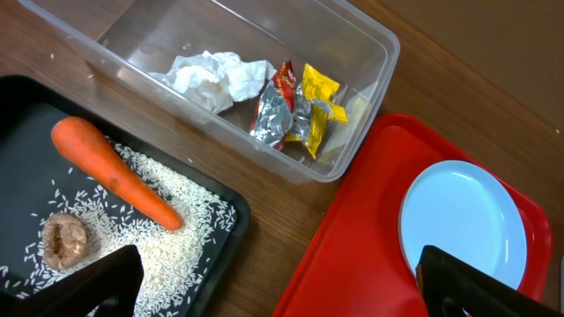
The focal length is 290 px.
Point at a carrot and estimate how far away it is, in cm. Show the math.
Pixel: (83, 145)
Edge pixels: (58, 122), (175, 228)
Span in the image = sqrt((175 - 58)^2 + (228 - 122)^2) = 158 px
Physical span: about 14.6 cm
Distance = focal length * physical span / span in the image = 290 * 14.6 / 158 = 26.8 cm
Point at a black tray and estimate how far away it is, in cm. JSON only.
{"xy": [36, 106], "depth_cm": 29.5}
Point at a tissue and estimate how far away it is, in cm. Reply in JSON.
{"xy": [212, 78], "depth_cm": 28.9}
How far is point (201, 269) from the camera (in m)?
0.29
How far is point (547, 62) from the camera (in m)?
0.49
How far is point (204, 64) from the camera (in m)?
0.29
